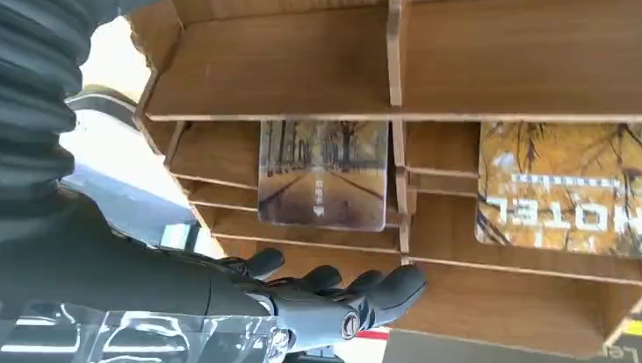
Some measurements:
viewer distance to the wooden rack at (520, 53) (centimetres) ... 12
the surface at (603, 114) depth (from camera) (centimetres) ... 11
Euclidean the surface at (633, 186)–the wooden rack at (520, 53) (centimetres) ... 6
the surface at (464, 321) compared to the surface at (407, 51), nearer ... surface at (407, 51)
3D dist the surface at (603, 114) to the surface at (407, 51) (centimetres) ... 6
closest between the surface at (420, 352) and the surface at (633, 186) ... surface at (633, 186)
relative depth the surface at (403, 238) wrt the surface at (397, 86) (centimetres) ... 5
